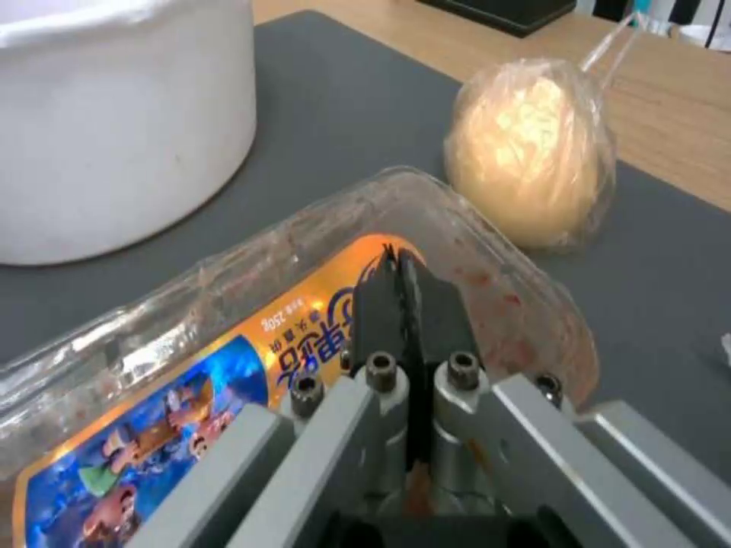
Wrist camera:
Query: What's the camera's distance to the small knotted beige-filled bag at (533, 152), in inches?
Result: Around 6.8 in.
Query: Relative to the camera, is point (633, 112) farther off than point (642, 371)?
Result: Yes.
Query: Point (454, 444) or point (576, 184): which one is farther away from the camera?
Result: Point (576, 184).
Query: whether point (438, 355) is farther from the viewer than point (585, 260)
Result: No.
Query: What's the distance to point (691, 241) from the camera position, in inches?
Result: Around 7.8 in.
